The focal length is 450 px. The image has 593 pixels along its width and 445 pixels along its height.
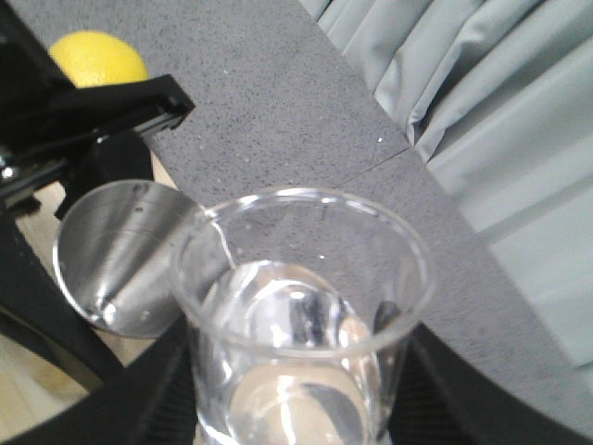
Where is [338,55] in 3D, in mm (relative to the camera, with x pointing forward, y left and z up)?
(568, -48, 196)

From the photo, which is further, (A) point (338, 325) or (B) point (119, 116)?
(B) point (119, 116)

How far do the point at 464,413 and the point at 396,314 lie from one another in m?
0.04

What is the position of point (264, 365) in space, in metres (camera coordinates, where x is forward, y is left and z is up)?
(0.086, 0.007, -0.029)

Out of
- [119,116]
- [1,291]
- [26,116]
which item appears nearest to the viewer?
[1,291]

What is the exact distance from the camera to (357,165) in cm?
47.7

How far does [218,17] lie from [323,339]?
450 millimetres

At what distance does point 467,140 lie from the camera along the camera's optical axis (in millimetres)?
506

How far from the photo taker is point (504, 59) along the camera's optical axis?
446 mm

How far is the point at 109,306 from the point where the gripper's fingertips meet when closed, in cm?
5.6

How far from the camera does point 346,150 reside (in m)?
0.48

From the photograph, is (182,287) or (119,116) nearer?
(182,287)

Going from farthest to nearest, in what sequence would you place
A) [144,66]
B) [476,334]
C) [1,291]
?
1. [476,334]
2. [144,66]
3. [1,291]

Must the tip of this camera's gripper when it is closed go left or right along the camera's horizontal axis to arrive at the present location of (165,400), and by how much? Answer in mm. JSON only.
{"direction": "left", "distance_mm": 24}

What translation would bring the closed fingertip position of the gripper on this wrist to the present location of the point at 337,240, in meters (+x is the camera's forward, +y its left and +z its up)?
(0.054, -0.014, 0.021)

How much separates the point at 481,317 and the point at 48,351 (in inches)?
16.64

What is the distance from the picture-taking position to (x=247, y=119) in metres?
0.42

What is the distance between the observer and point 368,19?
52.7 cm

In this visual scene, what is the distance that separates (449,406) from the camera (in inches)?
2.85

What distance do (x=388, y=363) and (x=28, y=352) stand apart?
19.9 centimetres

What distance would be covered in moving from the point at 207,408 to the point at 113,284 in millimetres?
52

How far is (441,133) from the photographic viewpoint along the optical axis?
20.51 inches

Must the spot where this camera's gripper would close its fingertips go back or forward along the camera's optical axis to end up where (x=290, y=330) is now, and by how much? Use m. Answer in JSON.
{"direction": "back", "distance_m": 0.019}

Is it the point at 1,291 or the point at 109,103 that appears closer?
the point at 1,291

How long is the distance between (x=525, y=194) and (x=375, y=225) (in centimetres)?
43.7

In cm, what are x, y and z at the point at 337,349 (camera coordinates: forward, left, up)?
(8.7, -0.7, -2.6)

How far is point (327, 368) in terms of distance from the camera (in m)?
0.09
